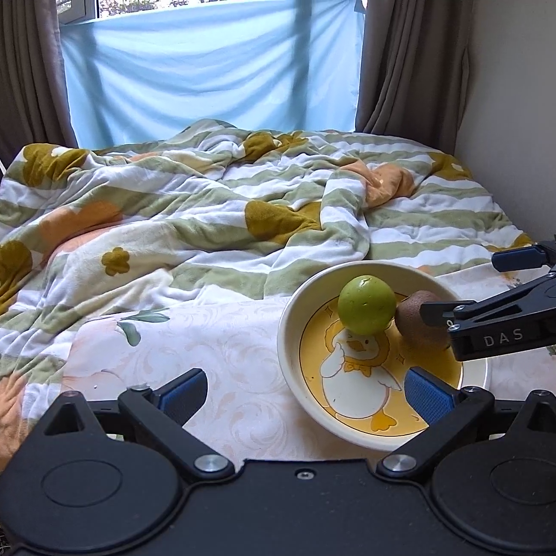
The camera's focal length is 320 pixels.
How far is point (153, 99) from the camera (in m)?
1.037
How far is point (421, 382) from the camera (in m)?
0.122
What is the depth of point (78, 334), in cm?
28.2
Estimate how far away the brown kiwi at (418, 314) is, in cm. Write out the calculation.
Real span ≈ 5.1 cm
Endpoints: (414, 292), (425, 347)
Span in the image = √((425 − 414)² + (347 − 292)²) = 56 px
Distance = focal length × real span ÷ span in the image = 320 × 5.1 ÷ 56 = 29.1 cm
